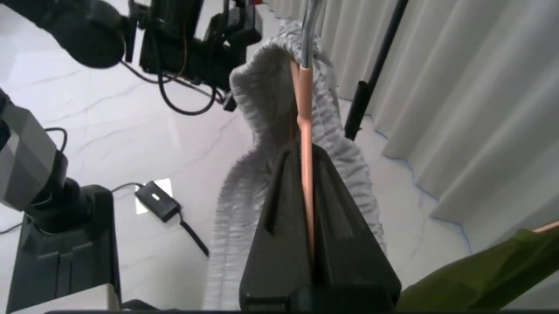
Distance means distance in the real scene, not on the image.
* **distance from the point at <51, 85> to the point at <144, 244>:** 1328 mm.
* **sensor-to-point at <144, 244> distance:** 1170 mm.
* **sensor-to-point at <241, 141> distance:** 1637 mm.
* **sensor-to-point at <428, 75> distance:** 1246 mm.
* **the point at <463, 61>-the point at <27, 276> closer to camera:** The point at <27, 276>.
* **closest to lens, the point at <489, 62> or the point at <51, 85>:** The point at <489, 62>.
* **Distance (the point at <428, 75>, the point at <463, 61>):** 149 mm.
